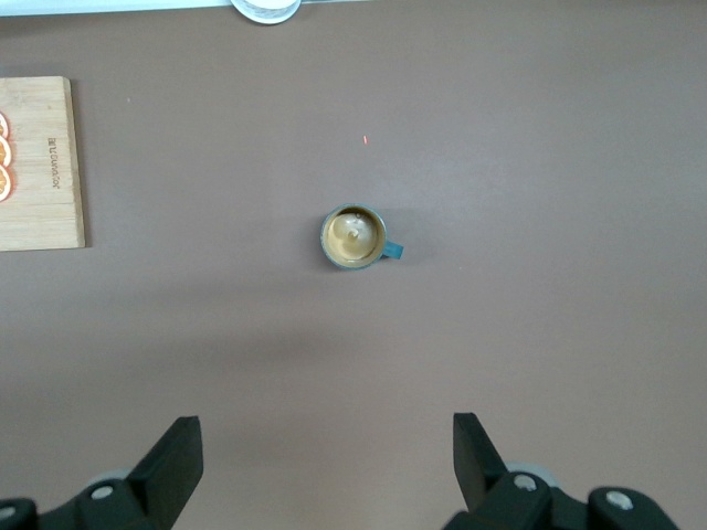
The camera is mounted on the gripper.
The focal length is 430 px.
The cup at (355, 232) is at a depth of 0.616 m.
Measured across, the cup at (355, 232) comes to 0.091 m.
